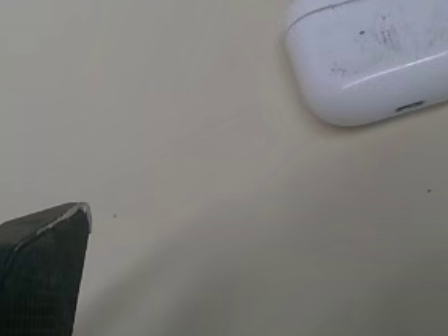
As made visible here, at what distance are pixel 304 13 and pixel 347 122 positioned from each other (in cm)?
3.1

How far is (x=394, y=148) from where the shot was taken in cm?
15.6

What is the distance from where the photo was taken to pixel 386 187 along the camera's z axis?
153 millimetres

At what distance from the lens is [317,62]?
0.150m

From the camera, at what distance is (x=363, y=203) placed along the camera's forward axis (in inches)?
5.96

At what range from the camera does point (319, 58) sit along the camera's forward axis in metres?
0.150

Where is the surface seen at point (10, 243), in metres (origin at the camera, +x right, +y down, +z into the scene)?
(-0.026, 0.009, 0.075)

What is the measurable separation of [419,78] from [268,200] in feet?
0.155

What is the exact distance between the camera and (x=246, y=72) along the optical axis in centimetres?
16.9

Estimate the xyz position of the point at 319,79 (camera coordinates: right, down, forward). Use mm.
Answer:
(24, -22, 149)

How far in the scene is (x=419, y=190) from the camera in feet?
0.497

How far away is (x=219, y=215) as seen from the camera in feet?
0.504

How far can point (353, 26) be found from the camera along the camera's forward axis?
0.150 meters

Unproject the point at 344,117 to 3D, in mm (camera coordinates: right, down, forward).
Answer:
(30, -13, 151)
